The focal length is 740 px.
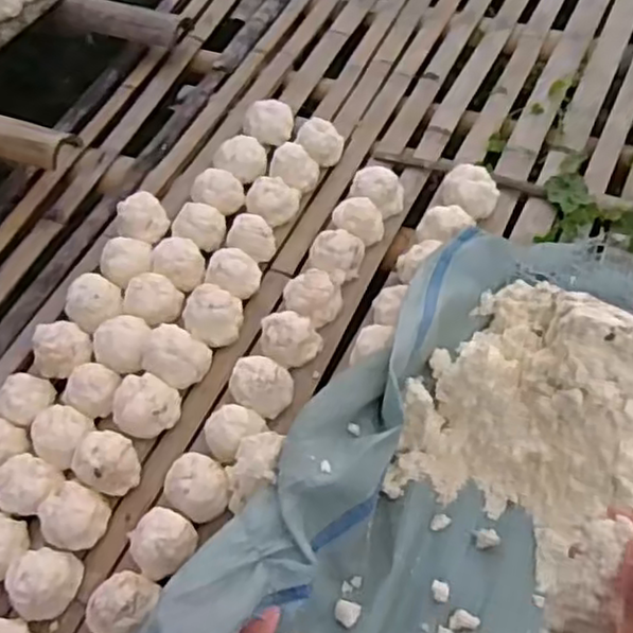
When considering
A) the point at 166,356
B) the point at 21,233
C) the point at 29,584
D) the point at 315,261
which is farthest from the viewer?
the point at 21,233

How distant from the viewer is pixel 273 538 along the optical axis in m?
0.743

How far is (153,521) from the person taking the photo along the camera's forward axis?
77.1cm

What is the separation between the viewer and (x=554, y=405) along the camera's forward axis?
2.598 feet

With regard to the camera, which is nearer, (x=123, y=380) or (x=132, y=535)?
(x=132, y=535)

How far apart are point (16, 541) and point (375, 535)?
386 mm

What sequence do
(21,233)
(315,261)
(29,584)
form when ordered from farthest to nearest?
(21,233) → (315,261) → (29,584)

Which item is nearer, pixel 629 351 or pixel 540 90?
pixel 629 351

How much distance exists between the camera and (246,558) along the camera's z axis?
72.6cm

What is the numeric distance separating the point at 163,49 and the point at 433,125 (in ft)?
1.642

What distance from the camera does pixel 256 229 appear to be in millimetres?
994

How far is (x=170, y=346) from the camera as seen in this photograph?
872 mm

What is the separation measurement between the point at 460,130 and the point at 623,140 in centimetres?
24.2

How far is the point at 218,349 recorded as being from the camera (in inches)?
36.73

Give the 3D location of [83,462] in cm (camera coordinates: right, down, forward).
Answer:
(-25.5, 16.0, 80.7)

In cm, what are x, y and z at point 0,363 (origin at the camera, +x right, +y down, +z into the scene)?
(-41.8, 6.2, 96.5)

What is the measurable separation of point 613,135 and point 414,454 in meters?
0.622

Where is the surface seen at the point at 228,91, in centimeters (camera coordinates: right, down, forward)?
(-15.1, -38.6, 124.1)

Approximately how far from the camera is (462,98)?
3.940 feet

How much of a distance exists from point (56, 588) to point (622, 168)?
93.2cm

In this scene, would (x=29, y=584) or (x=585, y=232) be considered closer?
(x=29, y=584)

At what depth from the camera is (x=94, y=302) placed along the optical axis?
92.8 cm

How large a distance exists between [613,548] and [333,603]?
41.5 cm
